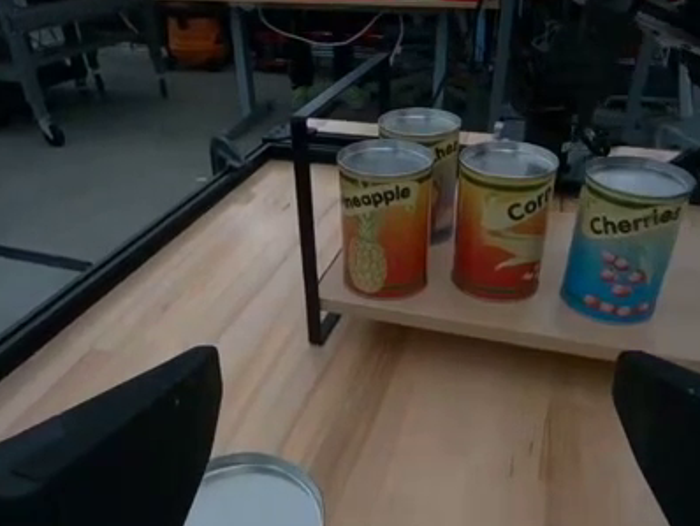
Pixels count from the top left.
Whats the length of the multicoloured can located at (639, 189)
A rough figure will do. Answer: 5 inches.
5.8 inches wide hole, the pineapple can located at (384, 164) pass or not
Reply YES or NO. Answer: YES.
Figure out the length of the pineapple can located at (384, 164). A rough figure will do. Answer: 5 inches.
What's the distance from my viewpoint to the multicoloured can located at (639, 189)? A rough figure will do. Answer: 14 inches.
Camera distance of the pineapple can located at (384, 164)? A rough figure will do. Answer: 15 inches.
